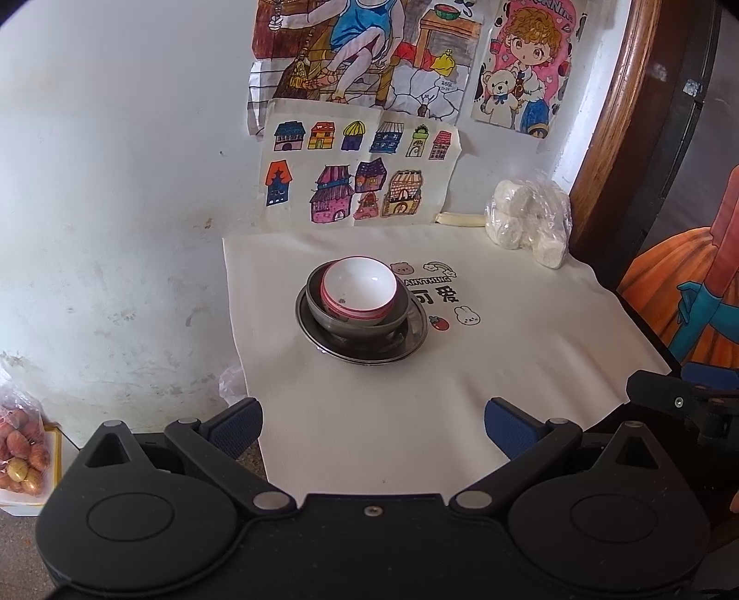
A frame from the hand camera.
depth of the spot at pixel <206, 306>
Answer in inches. Round it. Write numbers in words. twenty-four inches
Camera distance of the spot at pixel <589, 290> in inches? Round it. Write numbers in words. twenty-five inches
Please compute the straight-line distance between the spot at pixel <608, 407> and the spot at pixel <589, 290>. Answer in inches. Round it. Write numbers in words. thirteen inches
What's the z-distance of the spot at pixel <373, 208> from the camera in inches? Round it. Write numbers in words. twenty-four inches
Hey, which is nearer the camera, the spot at pixel <668, 338> or the spot at pixel <397, 323>? the spot at pixel <397, 323>
How much farther into the scene does the spot at pixel <608, 407> lie than the spot at pixel <258, 484> in inches? Round it. Write numbers in words. fourteen inches
For the log: distance between the spot at pixel <206, 306> and the spot at pixel <668, 338> in inches? Round it. Write numbers in words. forty-five inches
What is the direct line distance between the spot at pixel <397, 323> and the spot at pixel <373, 208> in inches? Round it. Write numbers in words. thirteen inches
